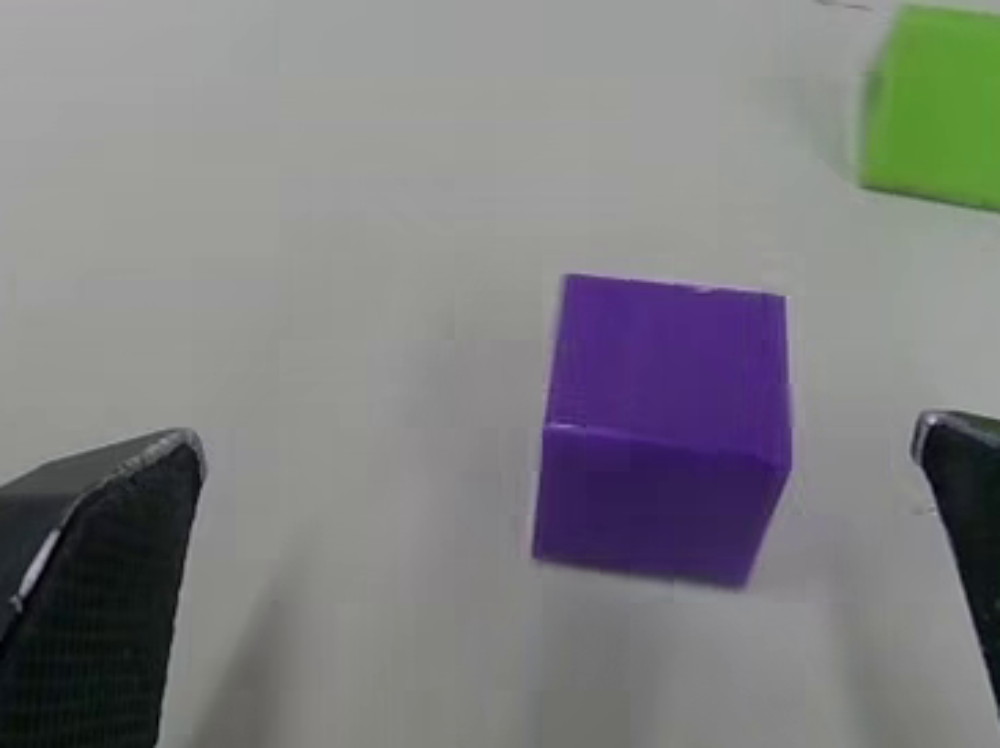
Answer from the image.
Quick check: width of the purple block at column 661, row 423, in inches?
1.0 inches.
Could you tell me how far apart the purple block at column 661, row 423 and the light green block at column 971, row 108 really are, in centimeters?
10.1 centimeters.
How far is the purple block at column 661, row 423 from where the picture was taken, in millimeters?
115 millimeters.
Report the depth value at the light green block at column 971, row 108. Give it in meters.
0.176 meters.
